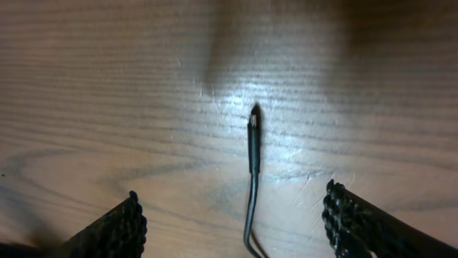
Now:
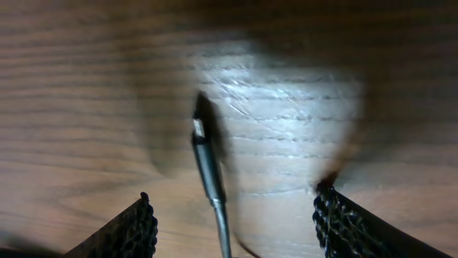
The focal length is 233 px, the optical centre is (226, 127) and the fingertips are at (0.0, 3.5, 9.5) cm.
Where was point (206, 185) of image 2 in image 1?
[251, 157]
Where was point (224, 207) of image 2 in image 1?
[257, 178]
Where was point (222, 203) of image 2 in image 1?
[257, 173]
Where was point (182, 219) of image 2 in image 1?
[213, 205]
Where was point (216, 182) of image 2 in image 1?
[257, 155]
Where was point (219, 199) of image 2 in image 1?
[256, 170]
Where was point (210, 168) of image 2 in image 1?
[256, 145]
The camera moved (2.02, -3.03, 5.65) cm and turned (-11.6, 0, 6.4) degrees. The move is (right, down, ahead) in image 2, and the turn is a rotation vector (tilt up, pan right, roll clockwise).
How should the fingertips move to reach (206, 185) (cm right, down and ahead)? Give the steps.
Same point in image 1: (251, 157)
Lens distortion: small
Corrected for the turn = (251, 157) rotated by (11.6, 0, -6.4) degrees = (251, 107)
Shift in y = 107 - 185 = -78 px
Pixels from centre = 107 - 127 = -20 px
Depth = (focal length * move down - pixels from centre * move ahead) / shift = (233 * (-3.03) - (-20) * 5.65) / (-78) = (-705.99 - (-113)) / (-78) = -592.99 / (-78) = 7.6 cm
Right of the camera = (x - centre x) * depth / focal length = (206 - 226) * 7.6 / 233 = -0.7 cm
Down from the camera = (y - centre y) * depth / focal length = (185 - 127) * 7.6 / 233 = 1.9 cm
Offset = (right, down, depth) - fingertips = (-0.7, 1.9, 7.6) - (0.0, 3.5, 9.5) = (-0.7, -1.6, -1.9) cm
Between the fingers? no
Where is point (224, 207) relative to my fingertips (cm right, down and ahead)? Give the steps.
Same point in image 1: (257, 178)
Lens distortion: small
Corrected for the turn = (257, 178) rotated by (11.6, 0, -6.4) degrees = (259, 126)
Shift in y = 126 - 207 = -81 px
Pixels from centre = 126 - 127 = -1 px
Depth = (focal length * move down - pixels from centre * move ahead) / shift = (233 * (-3.03) - (-1) * 5.65) / (-81) = (-705.99 - (-5.65)) / (-81) = -700.34 / (-81) = 8.6 cm
Right of the camera = (x - centre x) * depth / focal length = (224 - 226) * 8.6 / 233 = -0.1 cm
Down from the camera = (y - centre y) * depth / focal length = (207 - 127) * 8.6 / 233 = 3.0 cm
Offset = (right, down, depth) - fingertips = (-0.1, 3.0, 8.6) - (0.0, 3.5, 9.5) = (-0.1, -0.5, -0.9) cm
Between the fingers? yes
